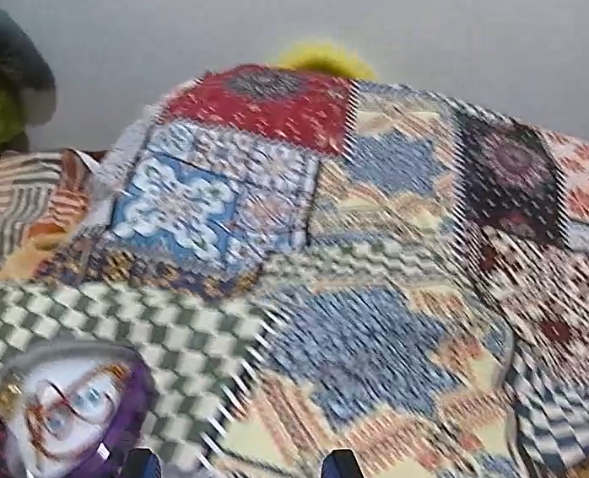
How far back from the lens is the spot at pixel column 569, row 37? 116cm
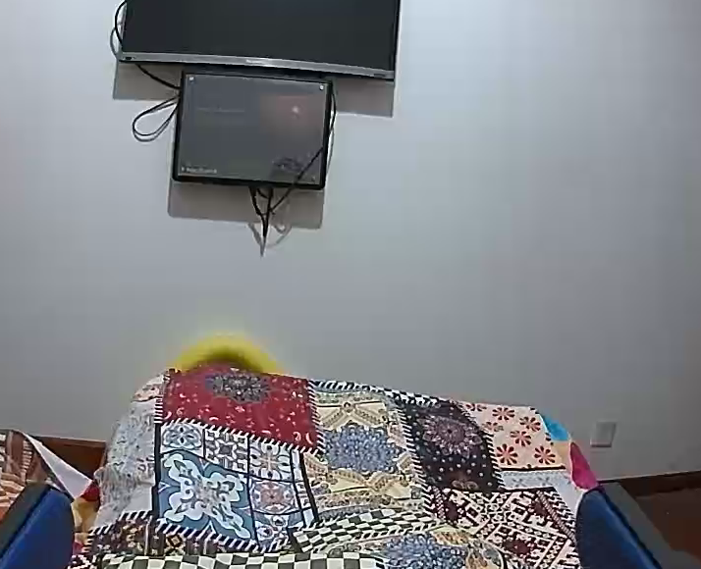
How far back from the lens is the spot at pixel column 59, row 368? 156cm
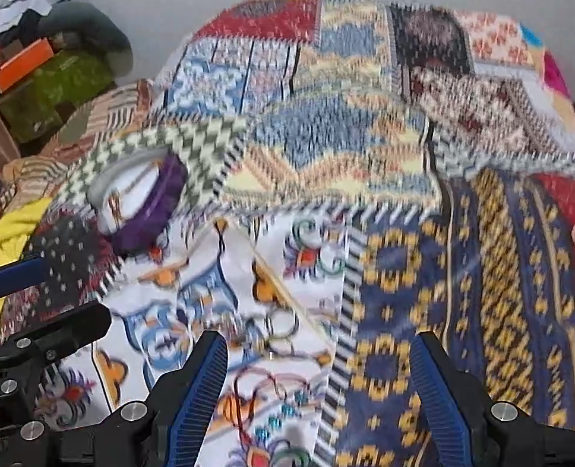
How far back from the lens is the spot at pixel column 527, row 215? 21cm
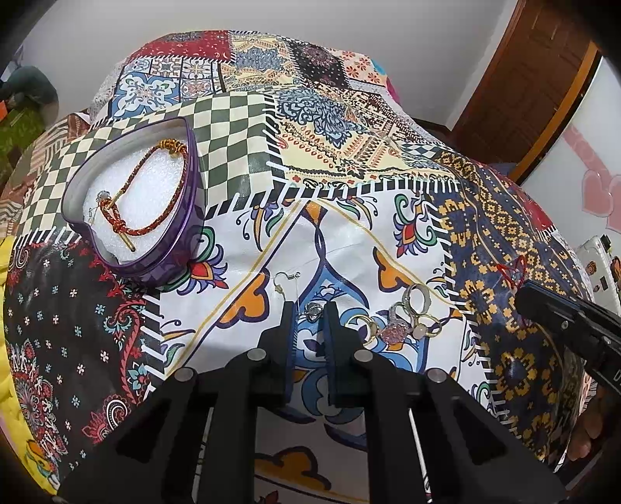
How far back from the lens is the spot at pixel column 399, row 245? 15cm
